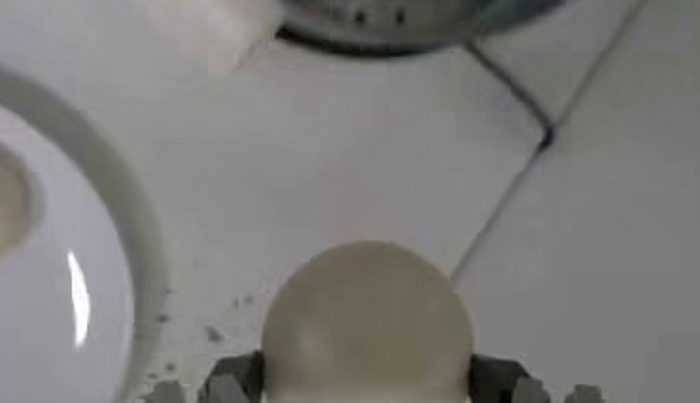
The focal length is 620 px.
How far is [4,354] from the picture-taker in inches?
17.98

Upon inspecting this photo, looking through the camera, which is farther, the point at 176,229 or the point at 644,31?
the point at 644,31

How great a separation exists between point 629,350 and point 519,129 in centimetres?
28.8

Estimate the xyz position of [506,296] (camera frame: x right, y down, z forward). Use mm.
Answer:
(152, 93, 608)

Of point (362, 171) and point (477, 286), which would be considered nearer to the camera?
point (362, 171)

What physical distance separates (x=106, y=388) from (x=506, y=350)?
375mm

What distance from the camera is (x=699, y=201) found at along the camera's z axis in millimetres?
675

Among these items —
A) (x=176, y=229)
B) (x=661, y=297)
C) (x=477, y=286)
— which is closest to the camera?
(x=176, y=229)

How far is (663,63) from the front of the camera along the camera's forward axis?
2.047ft

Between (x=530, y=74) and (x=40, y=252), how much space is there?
17.49 inches

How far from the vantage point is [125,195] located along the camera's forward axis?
47.3cm

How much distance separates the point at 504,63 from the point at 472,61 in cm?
3.4

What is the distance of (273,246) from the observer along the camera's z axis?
519mm

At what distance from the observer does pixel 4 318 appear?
0.453 metres

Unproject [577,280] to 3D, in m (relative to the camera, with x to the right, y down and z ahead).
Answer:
(0.233, 0.082, 0.636)

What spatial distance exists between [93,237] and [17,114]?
102 mm

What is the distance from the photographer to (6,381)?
460 millimetres

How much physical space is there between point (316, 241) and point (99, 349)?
0.194 m

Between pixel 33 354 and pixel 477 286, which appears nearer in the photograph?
pixel 33 354

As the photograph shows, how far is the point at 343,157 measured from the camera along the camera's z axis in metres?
0.529

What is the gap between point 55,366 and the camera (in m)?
0.466

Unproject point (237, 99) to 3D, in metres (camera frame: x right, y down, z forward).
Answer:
(-0.089, -0.080, 0.491)

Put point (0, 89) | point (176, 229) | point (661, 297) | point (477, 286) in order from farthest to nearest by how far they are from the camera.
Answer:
point (661, 297)
point (477, 286)
point (176, 229)
point (0, 89)
